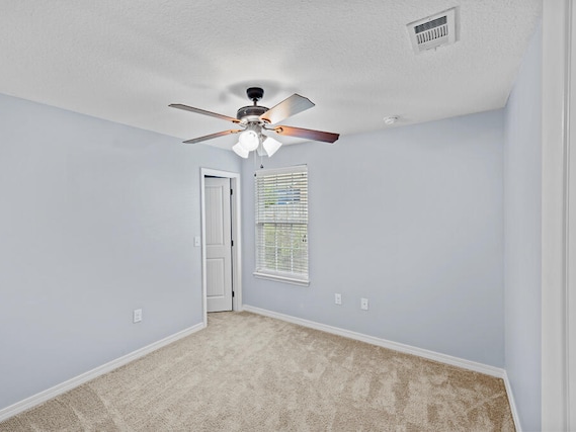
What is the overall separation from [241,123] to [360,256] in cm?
214

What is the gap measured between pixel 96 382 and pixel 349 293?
2.75 meters

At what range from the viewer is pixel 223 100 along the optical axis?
2.37 meters

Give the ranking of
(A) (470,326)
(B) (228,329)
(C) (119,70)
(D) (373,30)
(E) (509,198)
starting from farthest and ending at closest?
(B) (228,329)
(A) (470,326)
(E) (509,198)
(C) (119,70)
(D) (373,30)

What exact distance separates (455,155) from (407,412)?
7.57 feet

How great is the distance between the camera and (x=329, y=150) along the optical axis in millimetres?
3678

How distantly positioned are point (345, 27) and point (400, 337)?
3.04 metres

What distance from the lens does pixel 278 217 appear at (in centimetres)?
420

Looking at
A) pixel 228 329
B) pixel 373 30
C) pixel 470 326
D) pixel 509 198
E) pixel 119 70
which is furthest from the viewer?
pixel 228 329

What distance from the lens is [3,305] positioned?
2123 mm

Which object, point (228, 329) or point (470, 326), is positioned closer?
point (470, 326)

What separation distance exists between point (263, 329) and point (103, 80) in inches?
125

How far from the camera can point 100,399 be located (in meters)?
2.35

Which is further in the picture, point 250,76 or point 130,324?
point 130,324

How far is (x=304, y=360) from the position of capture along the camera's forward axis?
3.02 metres

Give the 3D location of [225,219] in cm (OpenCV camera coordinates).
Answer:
(-97, 5, 445)

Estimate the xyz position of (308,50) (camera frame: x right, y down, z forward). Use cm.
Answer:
(11, -95, 168)

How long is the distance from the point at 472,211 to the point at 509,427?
170 centimetres

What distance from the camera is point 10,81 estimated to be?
1.95 meters

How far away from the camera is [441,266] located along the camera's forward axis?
3.01 metres

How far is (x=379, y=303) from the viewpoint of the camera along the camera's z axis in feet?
11.1

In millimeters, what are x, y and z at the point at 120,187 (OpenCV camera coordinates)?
(-1724, -291, 2927)
